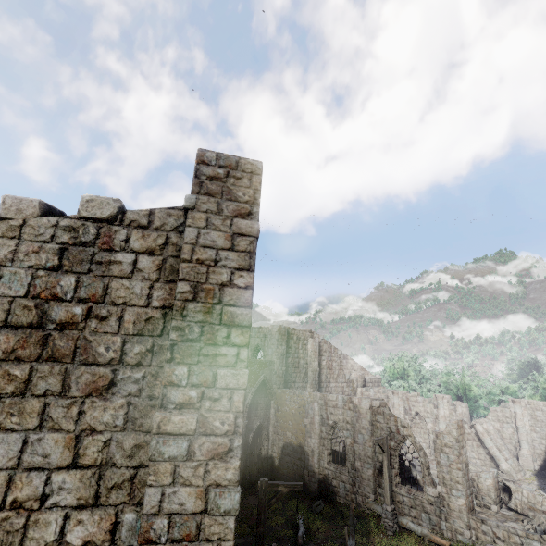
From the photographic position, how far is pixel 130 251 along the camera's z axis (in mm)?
5267

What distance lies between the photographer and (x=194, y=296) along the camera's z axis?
5.02 m

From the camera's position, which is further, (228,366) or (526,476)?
(526,476)

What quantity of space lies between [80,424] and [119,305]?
1.81 metres

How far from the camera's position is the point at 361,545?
1507 cm

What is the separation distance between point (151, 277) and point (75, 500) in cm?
333

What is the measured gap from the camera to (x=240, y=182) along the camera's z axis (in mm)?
5754

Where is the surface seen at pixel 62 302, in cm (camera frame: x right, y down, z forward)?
(-340, 47, 485)

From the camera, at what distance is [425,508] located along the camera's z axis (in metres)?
17.2

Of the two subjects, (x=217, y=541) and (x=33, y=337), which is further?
(x=33, y=337)

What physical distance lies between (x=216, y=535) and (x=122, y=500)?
144 centimetres

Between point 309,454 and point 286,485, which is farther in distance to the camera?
point 309,454

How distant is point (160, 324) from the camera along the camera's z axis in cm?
506

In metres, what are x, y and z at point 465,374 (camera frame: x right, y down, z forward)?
(24.49, 12.83, 37.35)

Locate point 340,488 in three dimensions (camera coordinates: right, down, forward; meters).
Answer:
(4.79, 15.32, 21.24)

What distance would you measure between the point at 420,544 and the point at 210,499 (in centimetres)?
1755

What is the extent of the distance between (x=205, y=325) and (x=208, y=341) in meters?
0.28

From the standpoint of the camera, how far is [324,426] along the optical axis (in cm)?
2336

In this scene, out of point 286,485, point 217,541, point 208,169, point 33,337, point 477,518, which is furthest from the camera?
point 477,518

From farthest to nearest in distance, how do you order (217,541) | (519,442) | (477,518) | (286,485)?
1. (519,442)
2. (477,518)
3. (286,485)
4. (217,541)

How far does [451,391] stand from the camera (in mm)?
38029

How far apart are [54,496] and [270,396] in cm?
2508

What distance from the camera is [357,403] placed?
2139 cm
